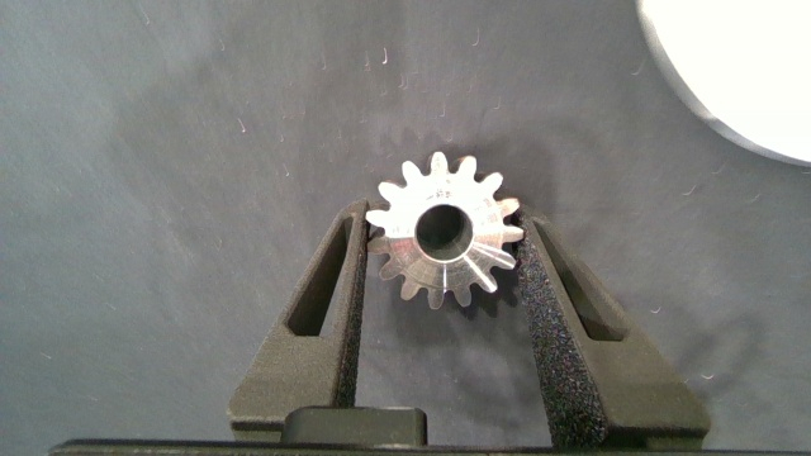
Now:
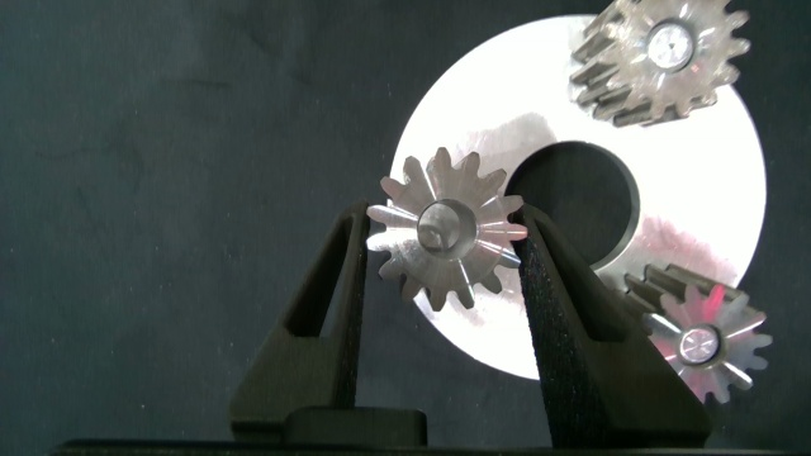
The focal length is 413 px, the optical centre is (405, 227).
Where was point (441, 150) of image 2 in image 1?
moved
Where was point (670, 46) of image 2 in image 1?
out of view
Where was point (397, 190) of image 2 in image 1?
moved
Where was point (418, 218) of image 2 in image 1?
moved
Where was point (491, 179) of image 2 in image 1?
moved
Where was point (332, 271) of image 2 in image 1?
on the gripper
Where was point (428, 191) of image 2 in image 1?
moved
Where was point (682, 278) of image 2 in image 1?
out of view
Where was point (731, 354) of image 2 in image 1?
out of view
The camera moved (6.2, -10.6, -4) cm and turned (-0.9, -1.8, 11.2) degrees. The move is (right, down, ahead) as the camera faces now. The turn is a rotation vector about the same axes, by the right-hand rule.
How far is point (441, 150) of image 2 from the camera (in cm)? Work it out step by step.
Match in image 1: it moved, so can't triangulate
Depth ~ 10.6 cm
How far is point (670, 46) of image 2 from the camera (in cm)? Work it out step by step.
Match in image 1: out of view, so can't triangulate
Depth ~ 12.0 cm
